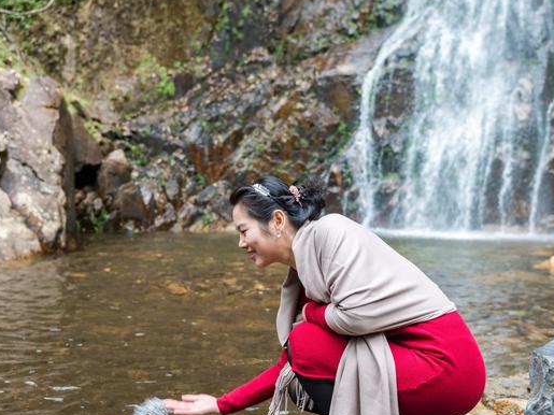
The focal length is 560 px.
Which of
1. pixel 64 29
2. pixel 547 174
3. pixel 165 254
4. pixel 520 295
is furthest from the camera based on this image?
pixel 64 29

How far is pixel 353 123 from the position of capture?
13.3m

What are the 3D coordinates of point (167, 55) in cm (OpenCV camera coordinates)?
(-281, -389, 1444)

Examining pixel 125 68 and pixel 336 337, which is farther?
pixel 125 68

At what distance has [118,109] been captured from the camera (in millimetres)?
13918

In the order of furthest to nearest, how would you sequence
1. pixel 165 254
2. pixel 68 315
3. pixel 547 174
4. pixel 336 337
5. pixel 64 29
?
pixel 64 29 > pixel 547 174 > pixel 165 254 > pixel 68 315 > pixel 336 337

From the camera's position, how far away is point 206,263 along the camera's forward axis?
24.9 feet

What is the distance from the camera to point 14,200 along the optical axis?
7.93 m

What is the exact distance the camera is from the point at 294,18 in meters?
14.7

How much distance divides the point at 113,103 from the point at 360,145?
20.3 feet

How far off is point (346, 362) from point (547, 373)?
59cm

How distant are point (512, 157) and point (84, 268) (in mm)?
9363

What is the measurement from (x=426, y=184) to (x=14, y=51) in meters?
10.1

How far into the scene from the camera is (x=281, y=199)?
2077mm

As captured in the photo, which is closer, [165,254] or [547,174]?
[165,254]

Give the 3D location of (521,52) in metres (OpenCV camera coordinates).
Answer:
(5.50, -3.49, 12.96)

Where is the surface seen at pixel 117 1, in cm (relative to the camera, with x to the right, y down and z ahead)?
(-410, -529, 1451)

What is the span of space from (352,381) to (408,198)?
442 inches

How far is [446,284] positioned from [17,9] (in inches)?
490

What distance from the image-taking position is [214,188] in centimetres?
1295

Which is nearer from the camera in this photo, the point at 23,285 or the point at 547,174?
the point at 23,285

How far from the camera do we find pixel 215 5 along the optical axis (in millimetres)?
14915

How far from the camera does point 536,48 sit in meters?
12.9
